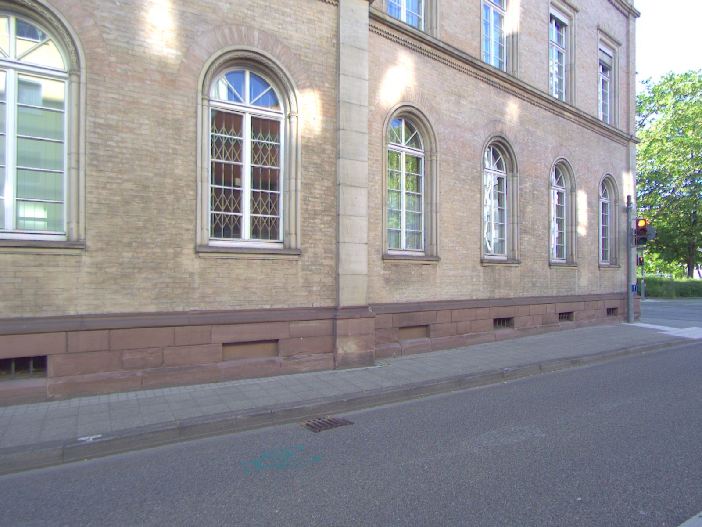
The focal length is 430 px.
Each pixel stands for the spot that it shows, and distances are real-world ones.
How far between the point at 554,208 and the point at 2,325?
12973 mm

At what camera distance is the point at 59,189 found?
532cm

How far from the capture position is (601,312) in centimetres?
1357

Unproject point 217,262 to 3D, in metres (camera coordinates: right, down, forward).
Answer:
(-1.88, -0.01, 6.04)

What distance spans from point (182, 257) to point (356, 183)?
2955 mm

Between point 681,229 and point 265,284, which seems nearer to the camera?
point 265,284

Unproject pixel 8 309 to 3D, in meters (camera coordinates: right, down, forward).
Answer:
(-3.94, 0.51, 4.86)

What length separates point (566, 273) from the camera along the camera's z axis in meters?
12.3

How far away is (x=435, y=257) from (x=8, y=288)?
692cm

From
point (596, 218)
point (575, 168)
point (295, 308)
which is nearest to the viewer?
point (295, 308)

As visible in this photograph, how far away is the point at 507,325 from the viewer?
33.8ft

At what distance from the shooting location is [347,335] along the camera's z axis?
6.86 metres

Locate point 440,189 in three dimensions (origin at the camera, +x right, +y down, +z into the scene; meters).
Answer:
(1.84, -1.46, 8.96)

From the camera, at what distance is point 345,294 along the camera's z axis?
7.00 m

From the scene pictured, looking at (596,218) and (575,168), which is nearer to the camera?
(575,168)

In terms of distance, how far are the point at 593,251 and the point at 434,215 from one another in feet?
24.2

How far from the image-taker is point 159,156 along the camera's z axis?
569cm

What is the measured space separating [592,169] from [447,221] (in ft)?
23.5

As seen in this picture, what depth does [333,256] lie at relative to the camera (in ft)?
22.8

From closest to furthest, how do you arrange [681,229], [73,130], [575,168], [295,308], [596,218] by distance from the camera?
[73,130], [295,308], [575,168], [596,218], [681,229]

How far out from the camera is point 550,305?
37.9 ft

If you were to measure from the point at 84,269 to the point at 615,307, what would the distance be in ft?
49.0

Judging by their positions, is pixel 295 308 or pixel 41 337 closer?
pixel 41 337
